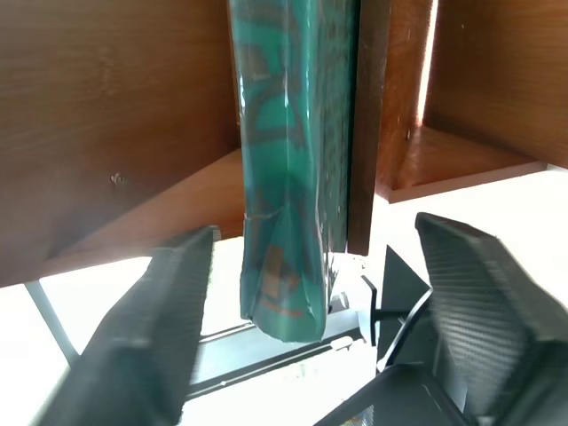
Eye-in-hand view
Q: distance between the point at <279, 279> and the point at <160, 302> (cm)? About 3.3 centimeters apart.
Depth of the point at <501, 165> from the viewer (cm)? Close to 24.3 centimeters.
Which would the camera see as farther away: the point at <160, 302> or the point at <552, 169>? It's the point at <552, 169>.
